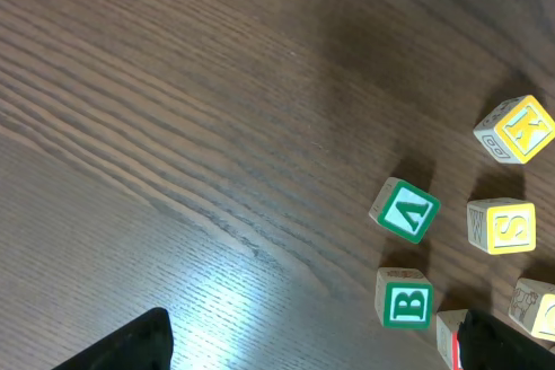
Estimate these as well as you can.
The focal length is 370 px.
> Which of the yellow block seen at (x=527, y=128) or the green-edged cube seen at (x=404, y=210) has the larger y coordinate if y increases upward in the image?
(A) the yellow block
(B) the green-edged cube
(A)
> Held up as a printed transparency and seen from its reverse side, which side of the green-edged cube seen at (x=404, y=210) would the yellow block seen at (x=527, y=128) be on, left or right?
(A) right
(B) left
(B)
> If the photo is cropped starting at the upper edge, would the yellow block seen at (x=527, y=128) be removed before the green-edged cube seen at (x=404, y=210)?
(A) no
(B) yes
(B)
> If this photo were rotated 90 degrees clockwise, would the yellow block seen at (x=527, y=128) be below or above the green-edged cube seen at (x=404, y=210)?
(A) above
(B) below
(B)
